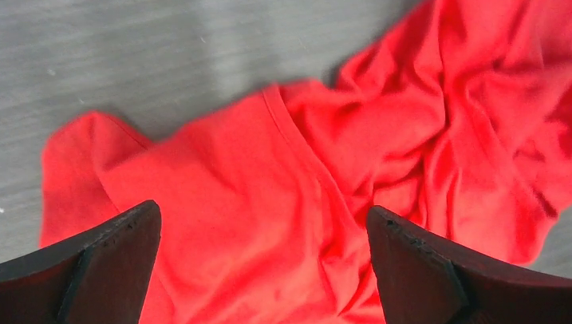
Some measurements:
**Question:** What's the depth to the spot at (x=161, y=0)? Use inches.
**Answer:** 8.1

**Question:** Tell which is farther away: the spot at (x=216, y=45) or the spot at (x=120, y=235).
**Answer:** spot at (x=216, y=45)

**Question:** What's the depth to the spot at (x=181, y=8)? Use inches.
**Answer:** 8.2

**Question:** Please identify which of the spot at (x=110, y=317) and the spot at (x=439, y=88) is nearest the camera.
**Answer:** spot at (x=110, y=317)

**Question:** From this vantage point, how far off is the spot at (x=193, y=275)? Use inches.
**Answer:** 8.5

